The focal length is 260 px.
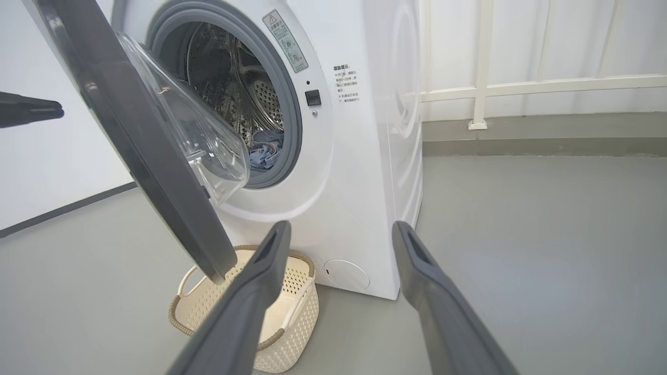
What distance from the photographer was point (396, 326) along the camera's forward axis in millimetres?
473

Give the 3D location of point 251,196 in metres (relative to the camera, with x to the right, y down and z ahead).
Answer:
(-0.166, 0.018, 0.517)

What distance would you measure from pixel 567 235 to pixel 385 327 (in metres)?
0.48

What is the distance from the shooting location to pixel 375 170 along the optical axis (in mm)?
357

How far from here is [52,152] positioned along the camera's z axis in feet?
4.01

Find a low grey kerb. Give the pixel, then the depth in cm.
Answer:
[521,136], 89.2 cm

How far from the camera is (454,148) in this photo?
978 mm

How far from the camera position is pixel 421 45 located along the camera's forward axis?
95.0cm

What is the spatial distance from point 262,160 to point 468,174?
2.320 feet

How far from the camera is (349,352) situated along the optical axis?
17.59 inches

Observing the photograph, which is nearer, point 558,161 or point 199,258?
point 199,258

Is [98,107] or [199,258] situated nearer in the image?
[98,107]

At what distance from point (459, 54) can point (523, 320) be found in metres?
0.89

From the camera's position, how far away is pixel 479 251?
23.04 inches

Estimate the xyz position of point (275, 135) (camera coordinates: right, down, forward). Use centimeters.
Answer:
(-12.8, -11.5, 56.2)

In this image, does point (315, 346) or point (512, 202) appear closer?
point (315, 346)

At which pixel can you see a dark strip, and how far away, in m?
(63,210), 1.331 m

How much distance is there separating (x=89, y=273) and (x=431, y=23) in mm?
1483

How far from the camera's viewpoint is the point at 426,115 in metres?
1.10
